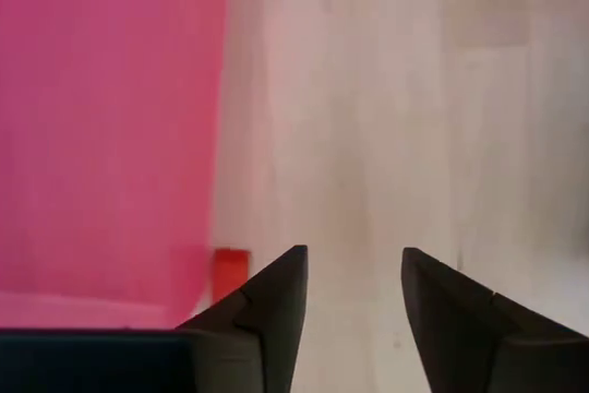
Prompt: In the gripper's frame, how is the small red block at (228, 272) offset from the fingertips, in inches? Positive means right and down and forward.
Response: (-2.5, 2.1, 3.2)

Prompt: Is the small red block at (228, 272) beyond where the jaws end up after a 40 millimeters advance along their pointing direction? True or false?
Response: true

